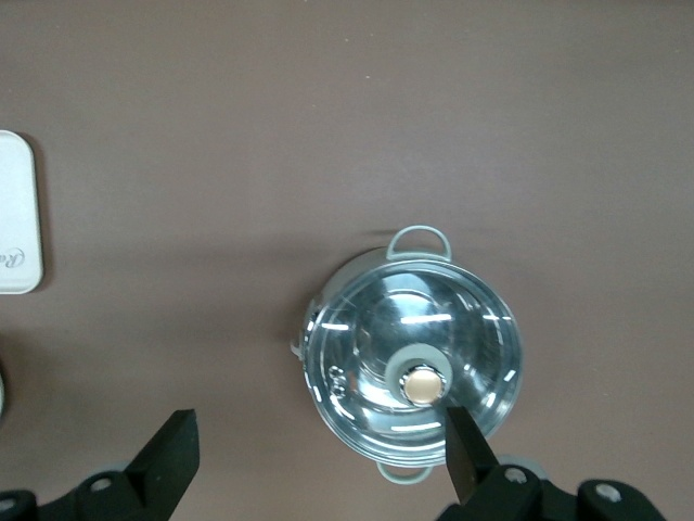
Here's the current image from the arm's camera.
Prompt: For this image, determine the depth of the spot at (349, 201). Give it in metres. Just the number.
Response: 0.574

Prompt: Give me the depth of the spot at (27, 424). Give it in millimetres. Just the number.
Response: 609

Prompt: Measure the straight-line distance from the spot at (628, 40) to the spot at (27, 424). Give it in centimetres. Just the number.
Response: 99.6

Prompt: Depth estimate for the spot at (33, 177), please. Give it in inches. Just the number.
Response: 22.1

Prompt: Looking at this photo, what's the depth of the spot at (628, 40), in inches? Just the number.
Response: 21.7

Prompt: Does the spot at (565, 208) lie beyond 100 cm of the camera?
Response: no

